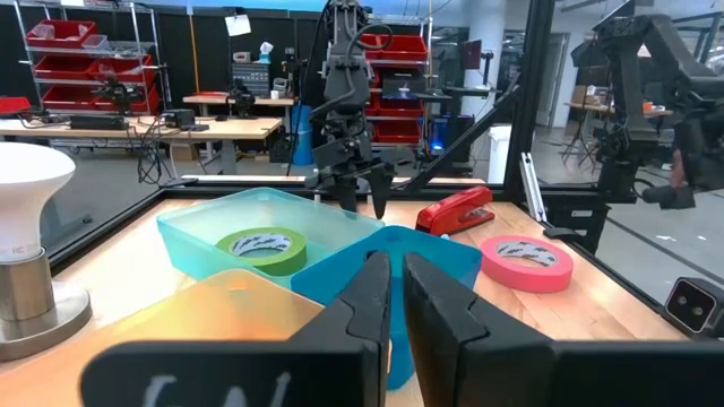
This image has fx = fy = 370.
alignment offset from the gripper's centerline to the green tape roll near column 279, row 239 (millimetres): left: 132; down: 163
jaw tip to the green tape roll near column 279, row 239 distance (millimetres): 429
